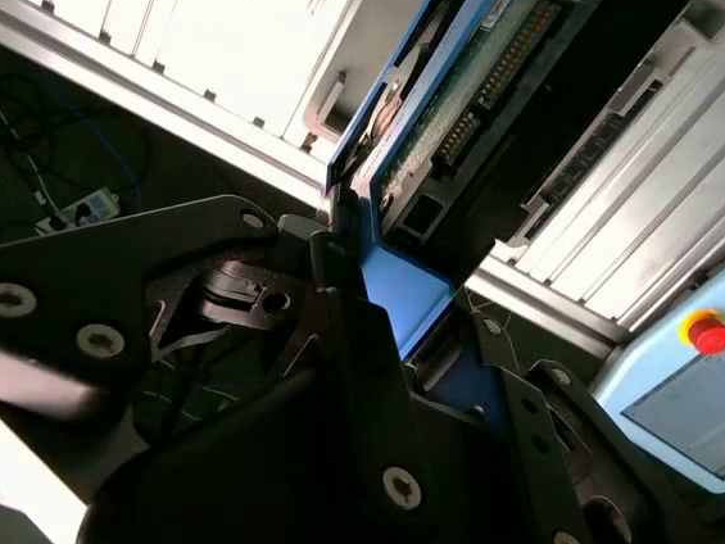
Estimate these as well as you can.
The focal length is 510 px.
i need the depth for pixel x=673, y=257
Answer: The camera is 44.3 centimetres from pixel x=673, y=257.
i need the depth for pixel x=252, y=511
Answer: Its depth is about 6.1 centimetres.
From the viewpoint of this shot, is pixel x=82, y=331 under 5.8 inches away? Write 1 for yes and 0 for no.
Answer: 1
